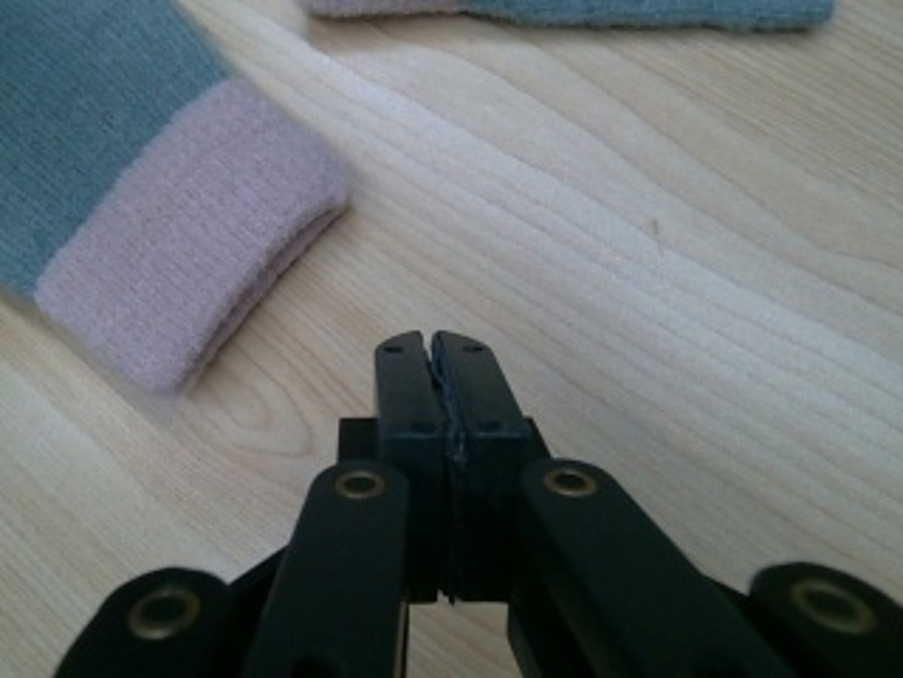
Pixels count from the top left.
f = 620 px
What gripper opening do I need for the pink cloth at pixel (227, 199)? Reply in plain English.
For the pink cloth at pixel (227, 199), the width is 2.0 inches.
Work out how long the pink cloth at pixel (227, 199) is. Reply in plain English.
Along its longest axis, the pink cloth at pixel (227, 199) measures 3.1 inches.
What's the distance to the pink cloth at pixel (227, 199) from the camera position? Reply in plain English.
The z-distance from the camera to the pink cloth at pixel (227, 199) is 6.3 inches.
